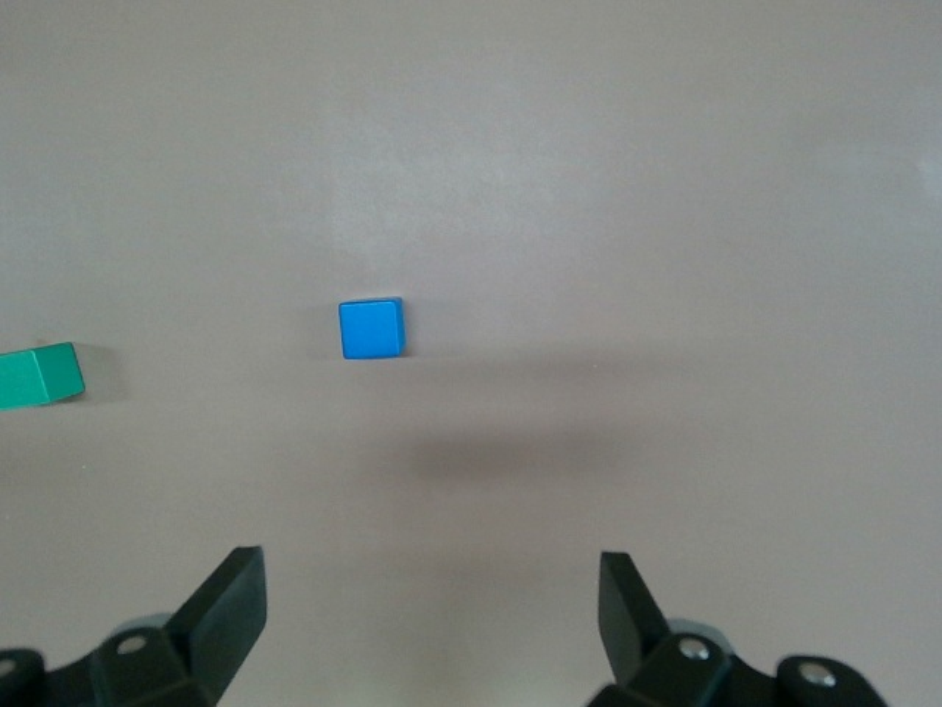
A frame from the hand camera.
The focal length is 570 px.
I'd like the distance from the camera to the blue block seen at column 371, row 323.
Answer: 19.5 inches
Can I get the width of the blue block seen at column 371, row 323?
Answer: 2.2 inches
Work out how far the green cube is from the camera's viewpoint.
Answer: 19.7 inches
